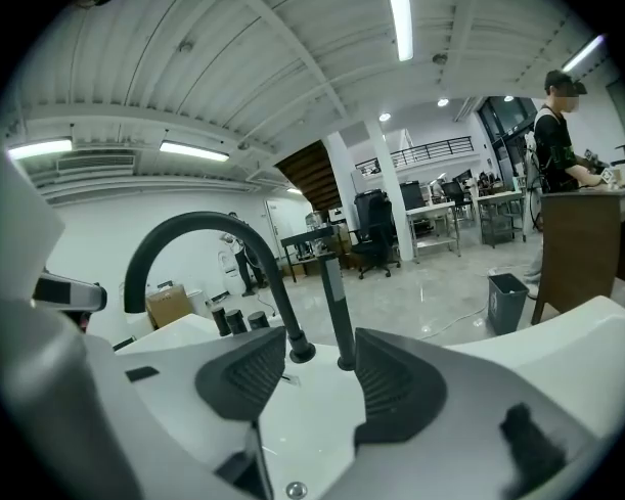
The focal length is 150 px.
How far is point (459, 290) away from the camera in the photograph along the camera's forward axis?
1.084 metres

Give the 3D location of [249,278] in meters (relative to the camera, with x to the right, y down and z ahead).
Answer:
(-1.302, 0.584, 3.031)

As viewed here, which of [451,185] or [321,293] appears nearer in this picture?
[321,293]

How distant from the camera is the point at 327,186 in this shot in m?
4.275

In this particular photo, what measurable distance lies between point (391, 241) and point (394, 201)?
2.353 ft

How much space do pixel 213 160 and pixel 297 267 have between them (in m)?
3.011

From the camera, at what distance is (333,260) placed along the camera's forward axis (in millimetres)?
210

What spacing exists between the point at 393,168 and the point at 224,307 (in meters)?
3.772

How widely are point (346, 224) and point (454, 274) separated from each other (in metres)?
2.211

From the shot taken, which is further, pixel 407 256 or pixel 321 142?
pixel 321 142

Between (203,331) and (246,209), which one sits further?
(246,209)

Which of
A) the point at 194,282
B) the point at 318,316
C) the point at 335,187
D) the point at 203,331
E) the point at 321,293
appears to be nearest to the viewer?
the point at 203,331

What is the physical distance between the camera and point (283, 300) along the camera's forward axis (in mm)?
252

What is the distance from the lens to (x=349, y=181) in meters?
3.561

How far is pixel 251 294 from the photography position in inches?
114.07

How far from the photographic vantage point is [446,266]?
1.646 meters

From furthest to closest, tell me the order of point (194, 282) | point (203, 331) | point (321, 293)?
point (194, 282) > point (321, 293) > point (203, 331)

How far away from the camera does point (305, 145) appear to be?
9.580 ft

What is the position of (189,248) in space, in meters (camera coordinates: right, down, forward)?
(-2.575, -0.029, 2.786)

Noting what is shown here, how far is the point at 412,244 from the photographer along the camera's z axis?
2282mm

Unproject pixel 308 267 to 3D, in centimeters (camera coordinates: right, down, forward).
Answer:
(-8.9, 37.5, 331.7)

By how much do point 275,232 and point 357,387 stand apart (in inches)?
191.87

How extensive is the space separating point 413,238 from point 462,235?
1314 mm
